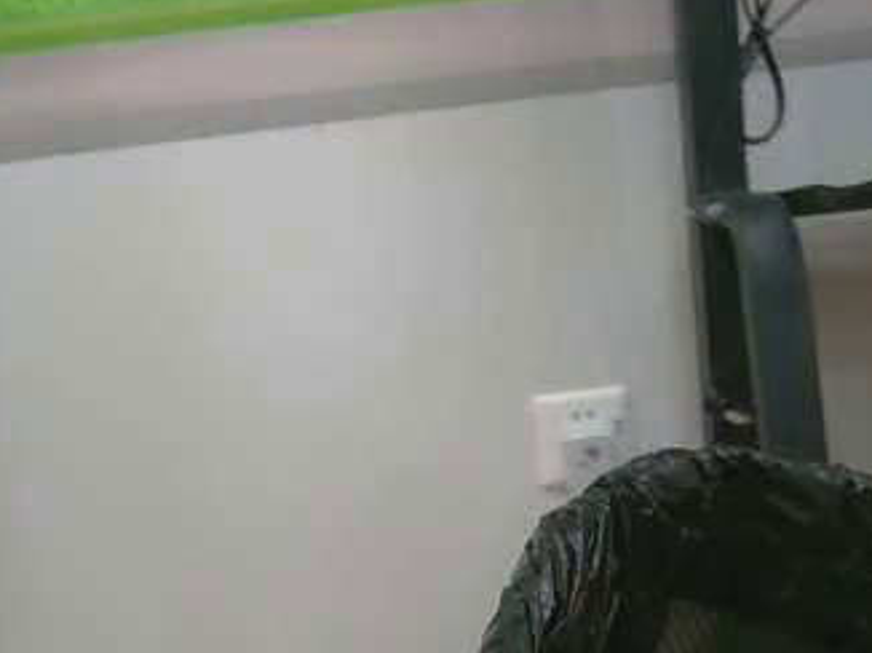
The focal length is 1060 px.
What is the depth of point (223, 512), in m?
0.949
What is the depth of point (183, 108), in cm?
87.6
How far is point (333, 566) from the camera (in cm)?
96.4
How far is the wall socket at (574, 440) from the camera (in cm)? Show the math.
True span ≈ 7.8 cm
Edges: (536, 444), (624, 437)
Apparent span = √((624 - 536)² + (444 - 437)²) = 88 px
Depth = focal length · true span / apparent span = 1060 · 7.8 / 88 = 94.0 cm
